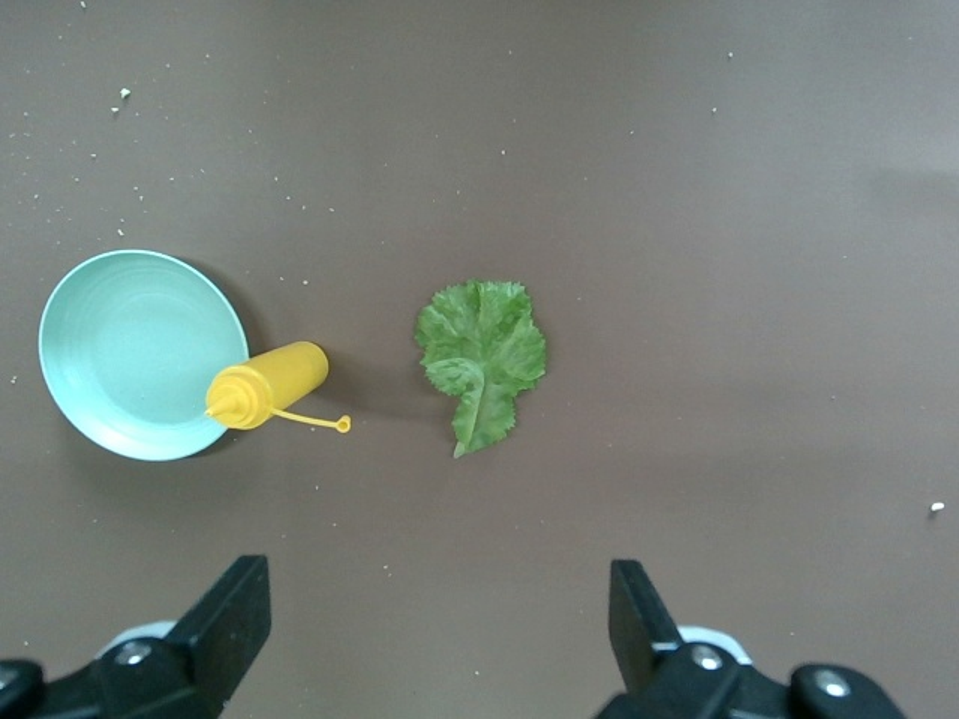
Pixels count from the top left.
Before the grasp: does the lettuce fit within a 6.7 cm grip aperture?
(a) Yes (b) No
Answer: b
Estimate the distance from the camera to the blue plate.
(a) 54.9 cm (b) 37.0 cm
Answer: a
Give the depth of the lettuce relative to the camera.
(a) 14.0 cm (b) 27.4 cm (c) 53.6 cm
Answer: c
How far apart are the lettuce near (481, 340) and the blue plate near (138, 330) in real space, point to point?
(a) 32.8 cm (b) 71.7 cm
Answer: a
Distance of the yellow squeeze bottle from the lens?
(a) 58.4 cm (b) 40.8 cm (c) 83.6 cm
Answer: b
